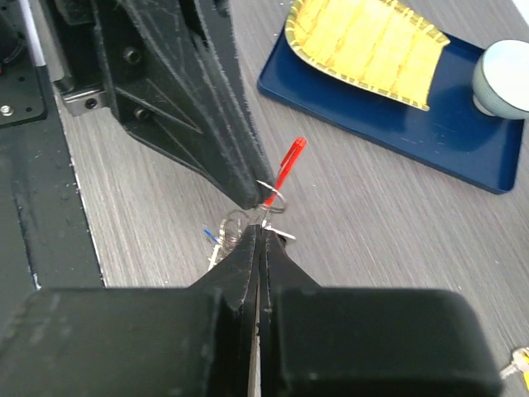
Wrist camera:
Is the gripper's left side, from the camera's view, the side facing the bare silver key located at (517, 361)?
No
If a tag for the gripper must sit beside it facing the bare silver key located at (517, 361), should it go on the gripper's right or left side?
Right
